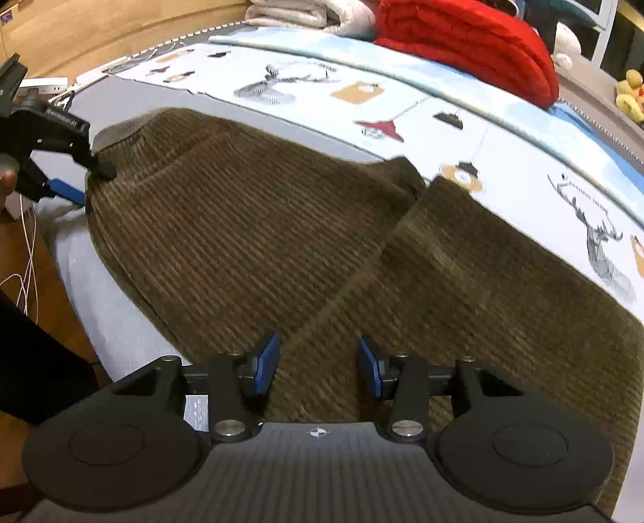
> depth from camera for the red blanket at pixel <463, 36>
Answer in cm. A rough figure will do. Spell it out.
Fifty-six centimetres
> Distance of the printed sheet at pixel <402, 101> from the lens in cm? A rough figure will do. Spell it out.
Forty-seven centimetres
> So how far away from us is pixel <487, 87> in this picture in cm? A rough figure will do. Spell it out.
Fifty-nine centimetres
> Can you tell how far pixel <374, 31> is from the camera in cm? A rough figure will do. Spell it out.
Seventy-three centimetres
